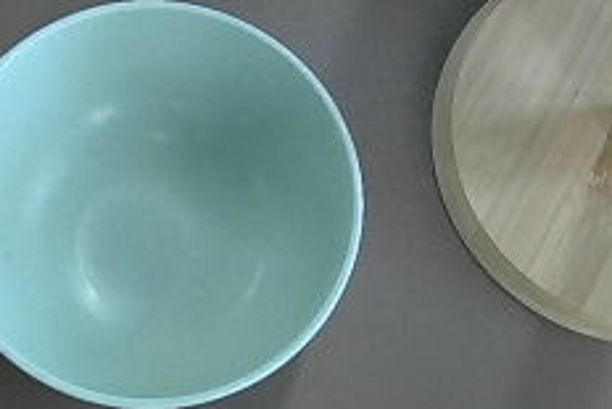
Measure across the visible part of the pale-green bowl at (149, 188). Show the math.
Actual size ~ 13.2 cm
Opposite edges: (150, 1), (150, 407)
Apparent size = 407 - 1 = 406 px
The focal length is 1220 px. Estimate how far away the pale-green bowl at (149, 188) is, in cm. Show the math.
Depth = focal length * actual size / apparent size = 1220 * 13.2 / 406 = 39.7 cm
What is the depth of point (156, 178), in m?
0.431
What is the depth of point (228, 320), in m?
0.417
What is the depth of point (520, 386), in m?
0.433
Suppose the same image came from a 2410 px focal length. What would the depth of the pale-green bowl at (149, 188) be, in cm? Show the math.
Depth = focal length * actual size / apparent size = 2410 * 13.2 / 406 = 78.4 cm
